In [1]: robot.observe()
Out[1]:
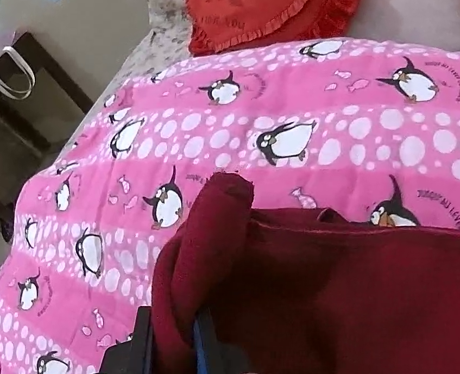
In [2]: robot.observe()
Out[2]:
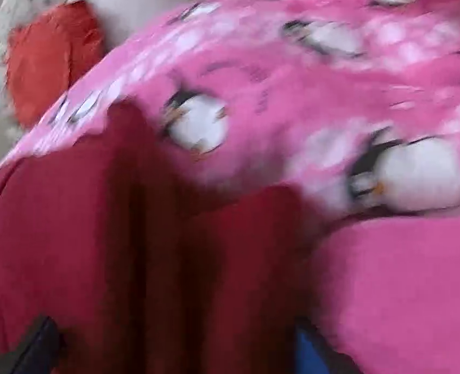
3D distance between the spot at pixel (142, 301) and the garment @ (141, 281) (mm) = 8
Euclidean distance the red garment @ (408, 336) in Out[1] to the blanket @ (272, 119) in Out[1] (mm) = 213
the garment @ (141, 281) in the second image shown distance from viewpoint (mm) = 114
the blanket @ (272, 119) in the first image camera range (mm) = 295
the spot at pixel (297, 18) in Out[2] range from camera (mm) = 209
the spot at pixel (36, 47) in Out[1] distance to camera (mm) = 1421
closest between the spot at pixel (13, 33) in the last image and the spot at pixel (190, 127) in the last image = spot at pixel (190, 127) in the last image
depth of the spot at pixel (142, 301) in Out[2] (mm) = 111
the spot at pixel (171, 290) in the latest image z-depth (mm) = 112
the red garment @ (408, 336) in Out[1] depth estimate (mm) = 128
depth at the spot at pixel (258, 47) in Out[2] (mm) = 177
